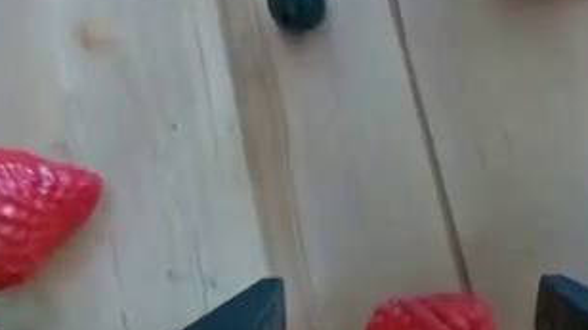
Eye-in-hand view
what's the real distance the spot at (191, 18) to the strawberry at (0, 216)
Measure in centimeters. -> 7
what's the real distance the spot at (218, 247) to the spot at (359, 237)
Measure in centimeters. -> 3
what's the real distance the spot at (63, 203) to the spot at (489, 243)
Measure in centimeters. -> 10
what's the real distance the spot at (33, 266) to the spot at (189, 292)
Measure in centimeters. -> 3
